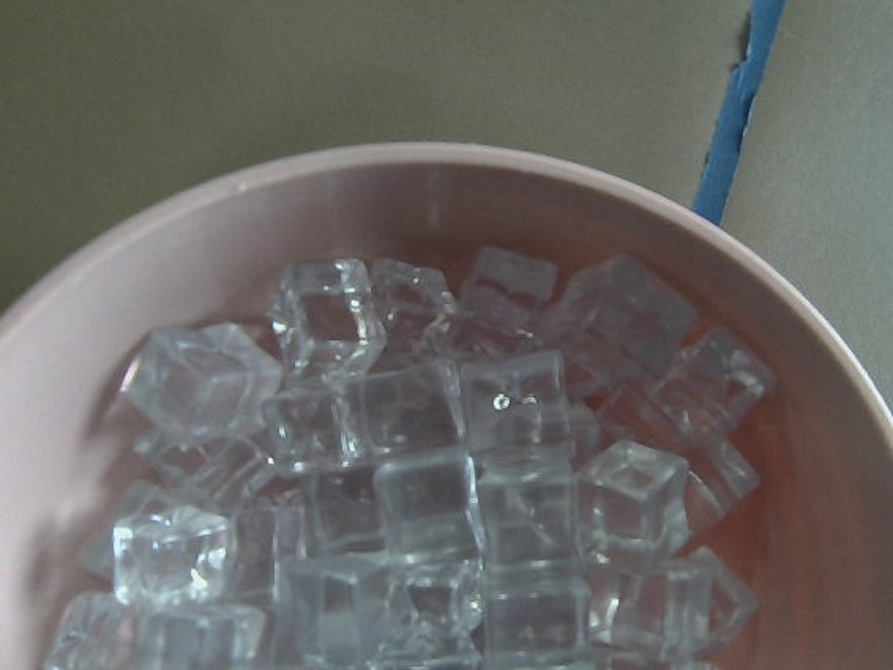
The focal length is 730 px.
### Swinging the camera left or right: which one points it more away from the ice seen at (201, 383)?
Right.

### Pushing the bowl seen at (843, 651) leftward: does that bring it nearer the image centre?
Yes.

